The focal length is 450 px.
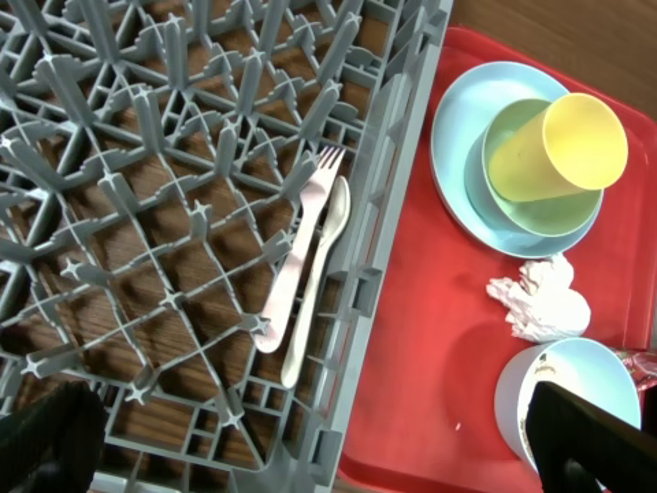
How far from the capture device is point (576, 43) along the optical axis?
0.472 m

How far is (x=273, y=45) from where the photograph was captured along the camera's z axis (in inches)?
13.39

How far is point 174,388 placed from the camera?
0.312 m

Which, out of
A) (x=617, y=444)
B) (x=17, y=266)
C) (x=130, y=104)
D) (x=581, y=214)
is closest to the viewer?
(x=617, y=444)

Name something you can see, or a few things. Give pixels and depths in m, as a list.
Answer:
- fork (293, 260): 0.316 m
- bowl (539, 207): 0.394 m
- plate (452, 130): 0.399 m

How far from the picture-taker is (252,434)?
315 mm

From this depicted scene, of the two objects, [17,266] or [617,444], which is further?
[17,266]

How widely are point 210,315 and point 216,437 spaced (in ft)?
0.279

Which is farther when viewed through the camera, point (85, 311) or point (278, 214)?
point (278, 214)

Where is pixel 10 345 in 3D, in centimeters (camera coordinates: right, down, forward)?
(-21.3, 6.6, 28.9)

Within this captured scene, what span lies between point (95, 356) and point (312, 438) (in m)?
0.161

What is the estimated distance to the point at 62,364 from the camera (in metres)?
0.284

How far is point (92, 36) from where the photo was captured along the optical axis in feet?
0.962

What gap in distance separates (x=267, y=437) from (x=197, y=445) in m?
0.049

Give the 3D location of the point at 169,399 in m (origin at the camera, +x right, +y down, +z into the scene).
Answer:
(-0.111, 0.106, 0.305)

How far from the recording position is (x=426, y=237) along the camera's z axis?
387mm

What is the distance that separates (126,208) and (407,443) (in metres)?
0.278

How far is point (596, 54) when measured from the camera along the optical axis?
47.7cm
